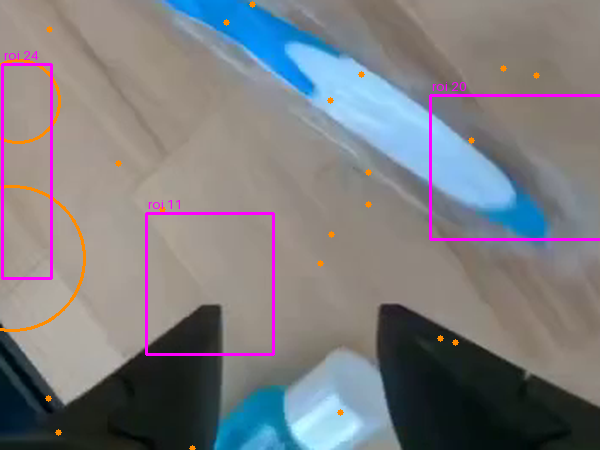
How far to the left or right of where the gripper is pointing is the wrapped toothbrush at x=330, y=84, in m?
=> 0.009 m to the right
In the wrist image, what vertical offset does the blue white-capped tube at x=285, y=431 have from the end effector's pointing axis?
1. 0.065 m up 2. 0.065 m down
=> 2. 0.065 m down
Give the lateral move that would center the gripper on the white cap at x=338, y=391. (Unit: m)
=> 0.017 m to the right
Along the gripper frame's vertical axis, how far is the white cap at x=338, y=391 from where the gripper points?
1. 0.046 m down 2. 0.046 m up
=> 1. 0.046 m down
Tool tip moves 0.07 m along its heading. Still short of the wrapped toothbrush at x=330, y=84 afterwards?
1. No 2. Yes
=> 1. No
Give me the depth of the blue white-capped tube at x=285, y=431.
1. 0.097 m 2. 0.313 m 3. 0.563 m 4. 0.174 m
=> 4. 0.174 m
